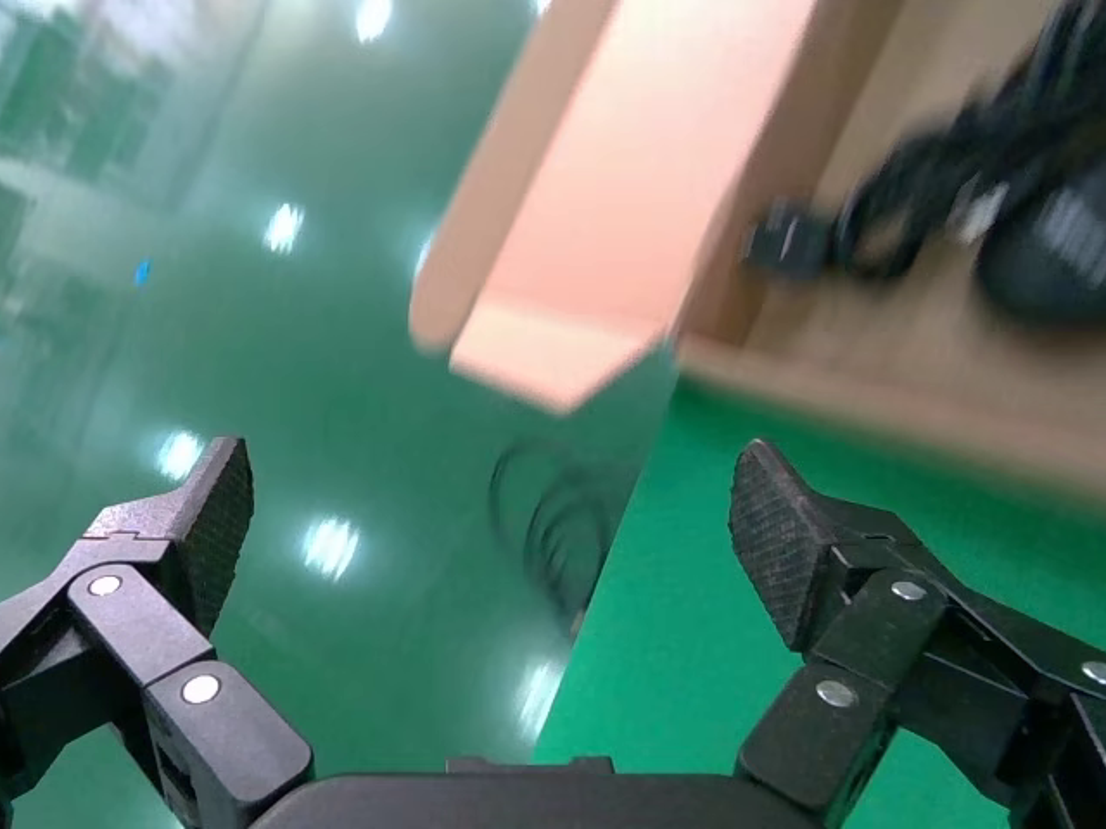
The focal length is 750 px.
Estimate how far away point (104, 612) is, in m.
0.100
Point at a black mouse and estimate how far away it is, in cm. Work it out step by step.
Position in the image: (1077, 258)
Edge pixels: (1076, 173), (1076, 325)
Apparent size = 325 - 173 = 152 px
Physical size ≈ 5.4 cm
Distance from the camera = focal length · physical size / apparent size = 750 · 5.4 / 152 = 26.6 cm
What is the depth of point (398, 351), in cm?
137.7
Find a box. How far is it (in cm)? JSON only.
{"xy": [685, 111], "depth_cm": 39.2}
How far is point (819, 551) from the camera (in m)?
0.119
